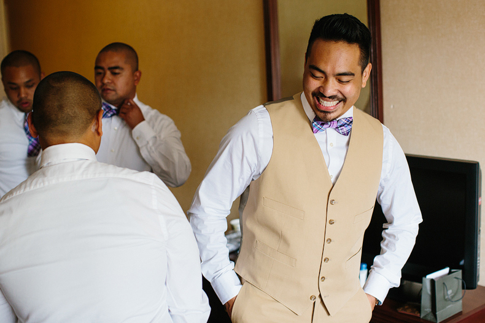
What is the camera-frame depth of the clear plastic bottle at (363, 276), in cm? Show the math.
Edge pixels: (364, 262), (362, 287)
True span across the line of sight ≈ 11.3 cm
Apparent span = √((364 - 362)² + (287 - 262)²) = 25 px
Focal length ≈ 410 px
Distance from the camera = focal length · true span / apparent span = 410 · 11.3 / 25 = 185.3 cm
